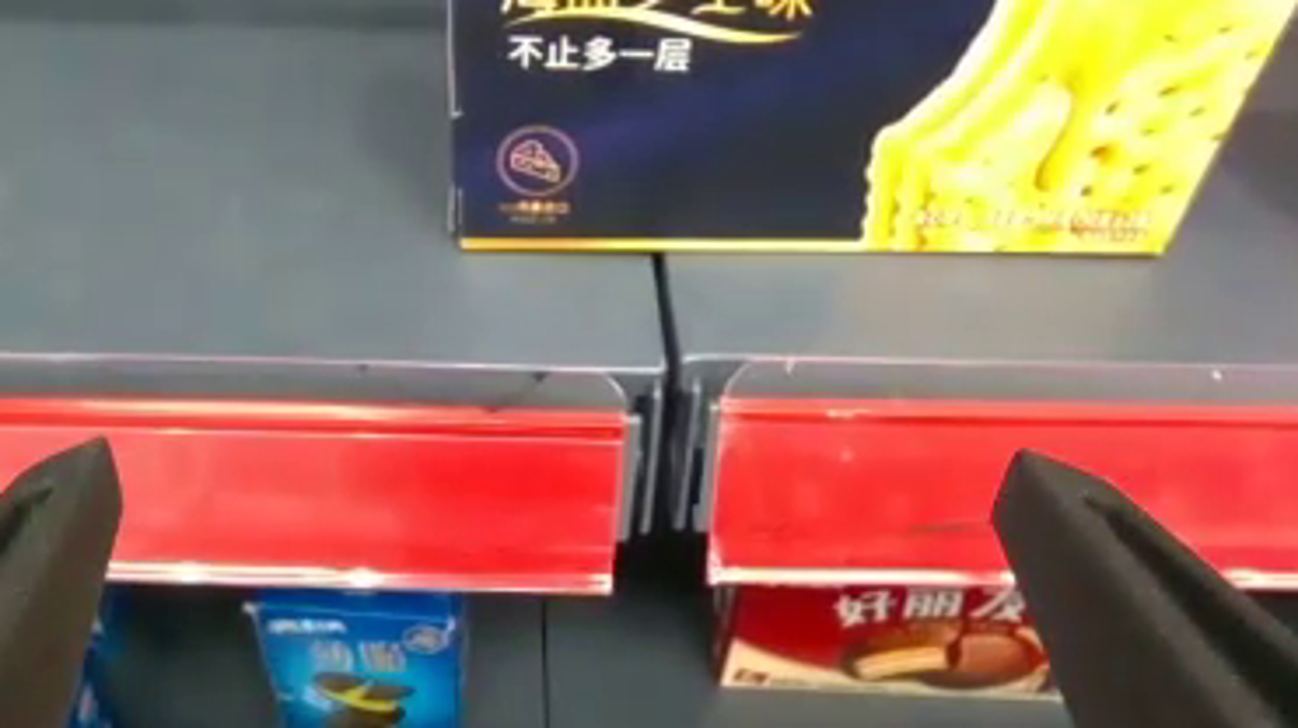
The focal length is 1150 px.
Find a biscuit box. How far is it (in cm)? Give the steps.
Location: (876, 64)
Endpoints: (449, 71), (1261, 71)
Apparent span = 1261 - 449 = 812 px
True span: about 15.2 cm
Depth = focal length * true span / apparent span = 1150 * 15.2 / 812 = 21.5 cm
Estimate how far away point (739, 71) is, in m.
0.22
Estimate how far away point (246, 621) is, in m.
0.64
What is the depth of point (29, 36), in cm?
31.0
